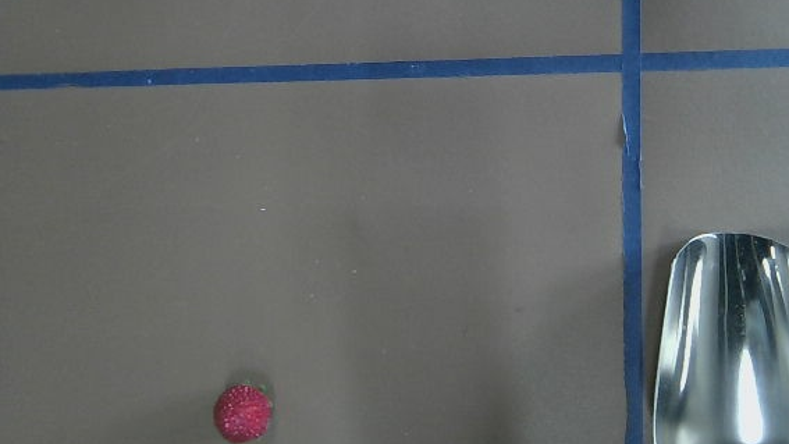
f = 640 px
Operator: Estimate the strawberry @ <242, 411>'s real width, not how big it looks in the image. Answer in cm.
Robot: roughly 3.0 cm
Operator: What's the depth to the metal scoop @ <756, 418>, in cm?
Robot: The camera is 32.7 cm from the metal scoop @ <756, 418>.
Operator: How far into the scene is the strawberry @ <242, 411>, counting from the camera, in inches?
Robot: I'd estimate 14.1 in.
